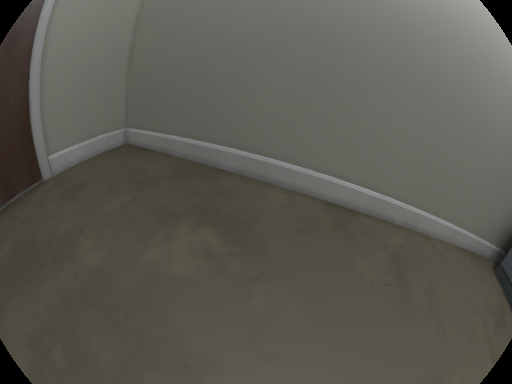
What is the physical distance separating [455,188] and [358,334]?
786 millimetres

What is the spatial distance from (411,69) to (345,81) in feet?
0.928

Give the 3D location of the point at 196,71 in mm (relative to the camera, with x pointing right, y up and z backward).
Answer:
(-251, 509, -602)

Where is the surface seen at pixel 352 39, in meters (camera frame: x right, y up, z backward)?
(0.329, 0.520, -0.382)

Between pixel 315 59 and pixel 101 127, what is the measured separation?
109.8 cm

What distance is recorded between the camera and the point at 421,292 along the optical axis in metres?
0.300

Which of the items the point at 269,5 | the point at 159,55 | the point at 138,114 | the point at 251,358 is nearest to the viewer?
the point at 251,358

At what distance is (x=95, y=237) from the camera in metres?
0.313

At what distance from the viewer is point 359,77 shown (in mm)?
443

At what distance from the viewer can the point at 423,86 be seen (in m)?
0.352

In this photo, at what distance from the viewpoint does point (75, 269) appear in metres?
0.221

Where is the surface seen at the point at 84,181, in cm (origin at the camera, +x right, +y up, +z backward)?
(-70.5, 4.3, -48.7)

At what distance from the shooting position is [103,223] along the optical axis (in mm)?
359

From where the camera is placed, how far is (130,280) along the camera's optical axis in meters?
0.263

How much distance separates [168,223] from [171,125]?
1.822 ft

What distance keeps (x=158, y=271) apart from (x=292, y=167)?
55.7cm

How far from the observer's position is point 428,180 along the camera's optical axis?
48.7 cm

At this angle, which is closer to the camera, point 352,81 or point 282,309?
point 282,309

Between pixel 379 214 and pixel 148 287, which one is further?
pixel 379 214

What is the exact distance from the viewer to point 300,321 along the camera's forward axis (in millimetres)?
263

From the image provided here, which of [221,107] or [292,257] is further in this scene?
[221,107]

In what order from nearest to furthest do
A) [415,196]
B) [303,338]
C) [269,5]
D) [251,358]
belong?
[251,358] < [303,338] < [269,5] < [415,196]

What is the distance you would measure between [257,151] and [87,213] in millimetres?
653
